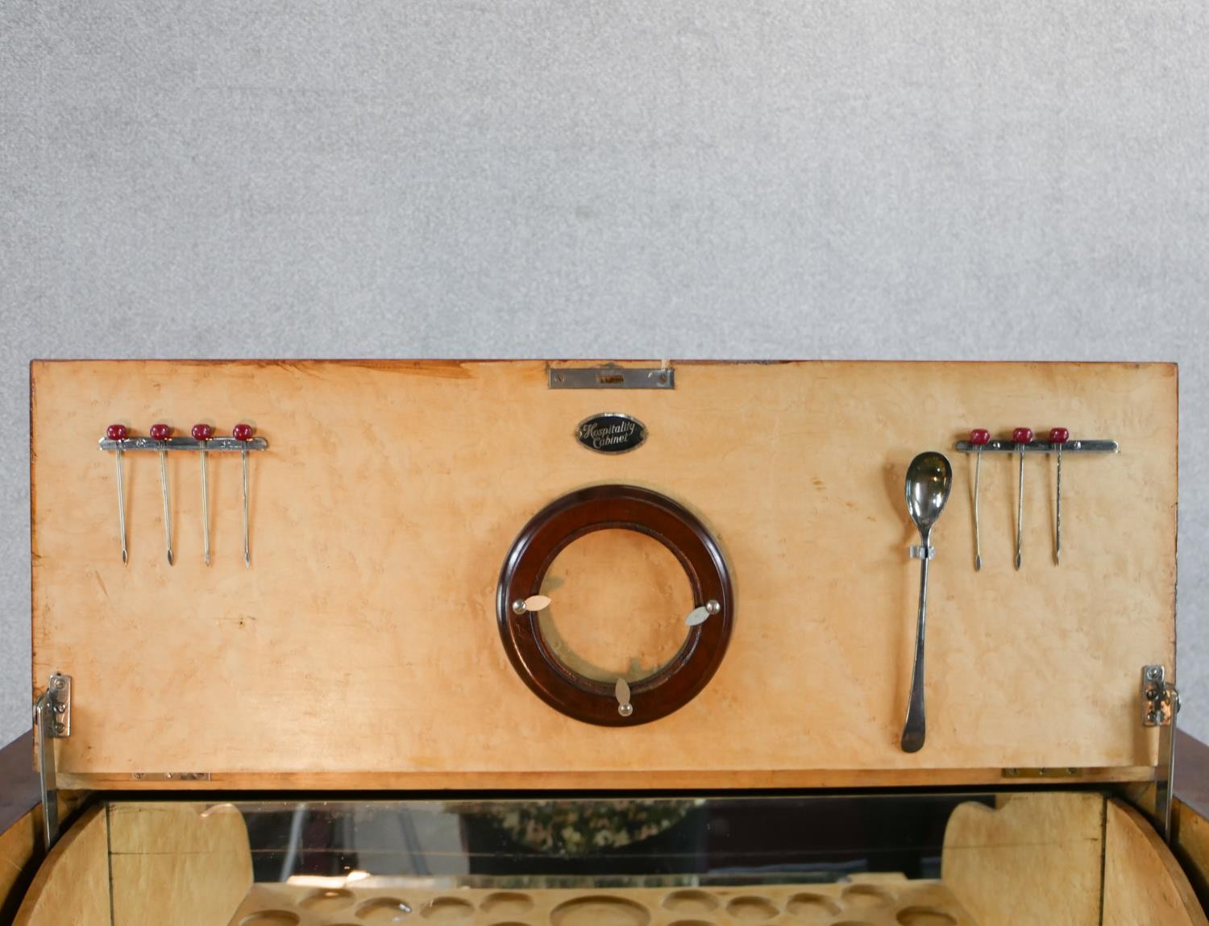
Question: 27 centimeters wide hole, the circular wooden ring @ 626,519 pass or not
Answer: Yes

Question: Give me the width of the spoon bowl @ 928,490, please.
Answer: Around 2.8 centimeters

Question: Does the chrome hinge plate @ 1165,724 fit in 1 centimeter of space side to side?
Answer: No

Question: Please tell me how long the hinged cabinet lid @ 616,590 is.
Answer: Around 77.2 centimeters

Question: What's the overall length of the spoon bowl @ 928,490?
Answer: Around 6.1 centimeters

